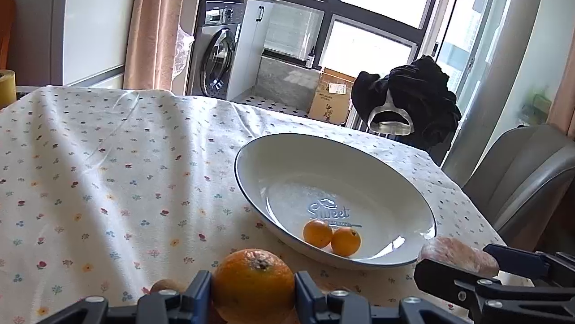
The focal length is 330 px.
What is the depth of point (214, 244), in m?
0.269
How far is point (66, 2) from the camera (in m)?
0.703
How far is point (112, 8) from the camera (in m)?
0.910
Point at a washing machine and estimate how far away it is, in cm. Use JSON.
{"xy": [217, 30], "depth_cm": 169.8}
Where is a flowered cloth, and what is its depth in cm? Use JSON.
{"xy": [80, 192], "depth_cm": 26.1}
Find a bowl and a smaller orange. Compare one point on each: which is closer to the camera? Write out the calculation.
Bowl: at (297, 178), depth ≈ 36.4 cm
Smaller orange: at (347, 241), depth ≈ 27.1 cm
Comparison: 27.1 < 36.4
Answer: smaller orange
